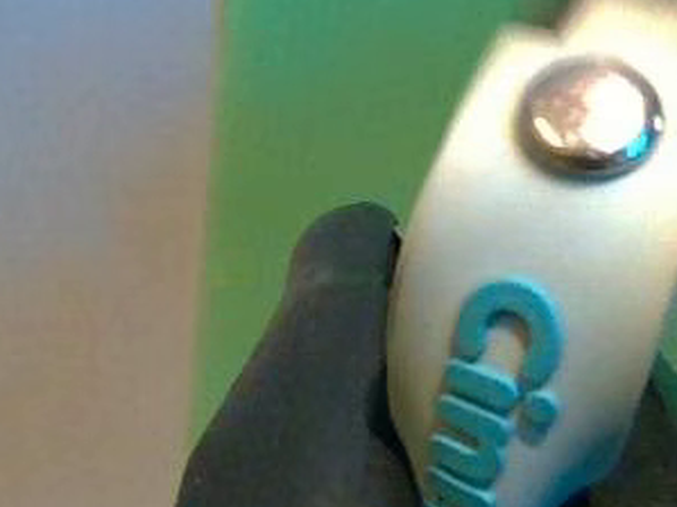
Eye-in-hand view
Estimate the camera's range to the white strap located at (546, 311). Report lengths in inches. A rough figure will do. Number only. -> 2
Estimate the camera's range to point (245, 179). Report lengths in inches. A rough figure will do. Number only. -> 8
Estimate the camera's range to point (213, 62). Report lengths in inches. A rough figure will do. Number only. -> 8
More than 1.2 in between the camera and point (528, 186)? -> Yes.
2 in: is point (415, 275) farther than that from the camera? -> Yes.
